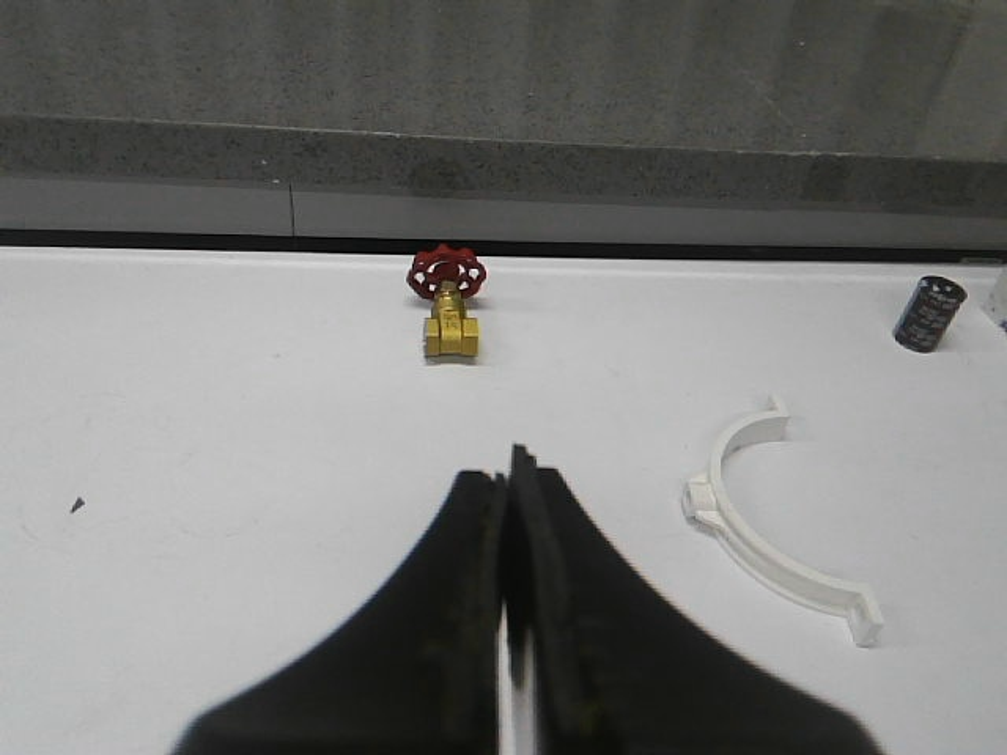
Input: What is the length of the small black cylinder seen at (938,298) at its widest or tallest, whichever is longer (mm)? Roughly is fine.
Output: 54 millimetres
Input: How far does the small black cylinder seen at (938,298) lie from the point of view of this shot (mm)? Roughly is fine.
Output: 519 millimetres
